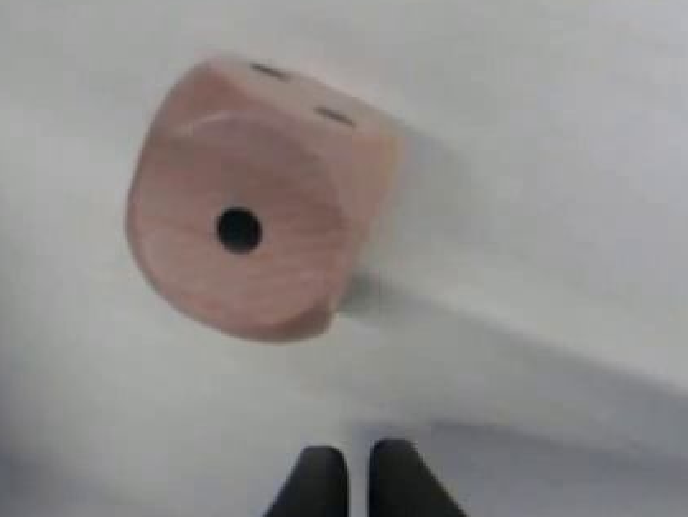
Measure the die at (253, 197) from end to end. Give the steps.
Physical size ≈ 3.7 cm
Opposite edges: (200, 320), (305, 78)
Size in the image = sqrt((305 - 200)^2 + (320 - 78)^2) = 264 px
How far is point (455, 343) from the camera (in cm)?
12.8
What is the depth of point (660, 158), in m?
0.11
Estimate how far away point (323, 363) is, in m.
0.13
